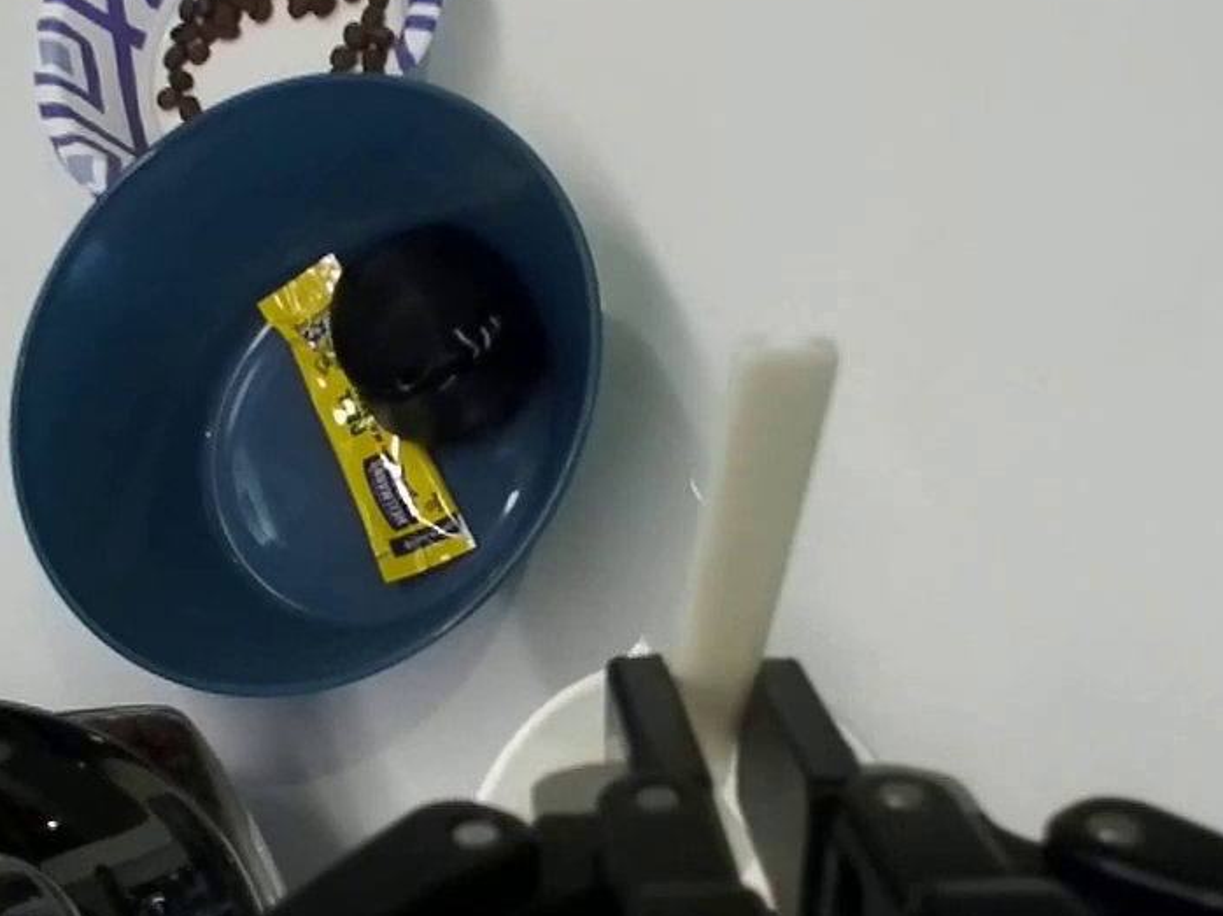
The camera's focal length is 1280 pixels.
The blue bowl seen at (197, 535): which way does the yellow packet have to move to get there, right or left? left
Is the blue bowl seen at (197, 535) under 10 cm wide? no
